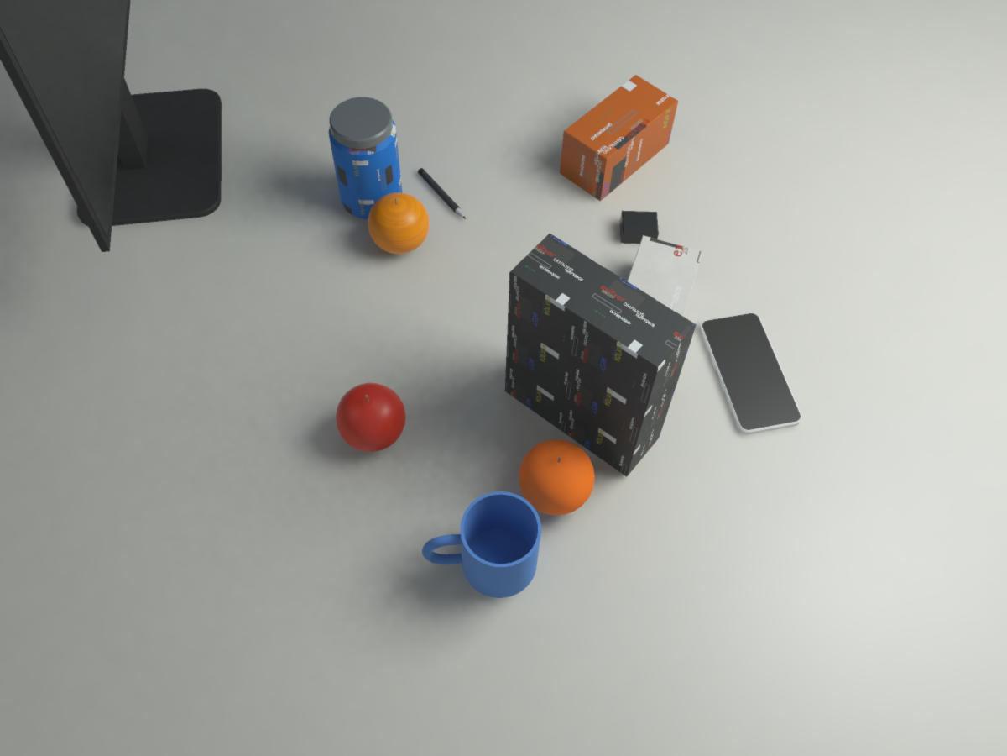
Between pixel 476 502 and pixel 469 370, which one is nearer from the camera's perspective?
pixel 476 502

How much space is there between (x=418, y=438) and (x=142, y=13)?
0.799 meters

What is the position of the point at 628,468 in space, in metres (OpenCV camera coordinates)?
(0.127, 0.092, 0.978)

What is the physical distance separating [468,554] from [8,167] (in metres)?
0.799

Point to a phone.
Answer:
(749, 374)

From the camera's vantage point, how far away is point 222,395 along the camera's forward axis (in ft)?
3.405

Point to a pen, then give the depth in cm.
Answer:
(440,191), 118.6 cm

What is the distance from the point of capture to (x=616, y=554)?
950 mm

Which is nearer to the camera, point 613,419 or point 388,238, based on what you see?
point 613,419

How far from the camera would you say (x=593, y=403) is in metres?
0.933

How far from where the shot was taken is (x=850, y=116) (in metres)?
1.282

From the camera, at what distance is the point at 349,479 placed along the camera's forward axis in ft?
3.242

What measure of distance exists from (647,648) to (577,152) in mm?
588

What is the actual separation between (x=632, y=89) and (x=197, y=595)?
0.774 m

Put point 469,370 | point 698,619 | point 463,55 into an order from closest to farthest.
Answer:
point 698,619 → point 469,370 → point 463,55

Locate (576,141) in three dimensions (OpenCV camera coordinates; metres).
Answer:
(0.088, -0.282, 1.150)

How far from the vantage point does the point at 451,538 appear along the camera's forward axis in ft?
2.883

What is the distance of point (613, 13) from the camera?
1383mm

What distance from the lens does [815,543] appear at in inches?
37.83
